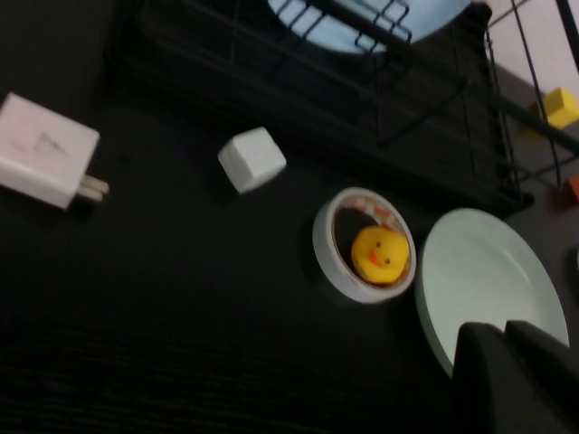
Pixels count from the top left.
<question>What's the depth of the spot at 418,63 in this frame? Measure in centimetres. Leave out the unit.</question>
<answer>37.7</answer>
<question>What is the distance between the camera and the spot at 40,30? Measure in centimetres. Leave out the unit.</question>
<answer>37.1</answer>
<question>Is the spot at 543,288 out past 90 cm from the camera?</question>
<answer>No.</answer>
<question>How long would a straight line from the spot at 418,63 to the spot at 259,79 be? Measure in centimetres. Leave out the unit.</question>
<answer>13.2</answer>
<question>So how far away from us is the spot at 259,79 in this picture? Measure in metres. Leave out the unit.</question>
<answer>0.444</answer>
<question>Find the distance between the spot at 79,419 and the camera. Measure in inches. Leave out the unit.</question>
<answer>11.2</answer>
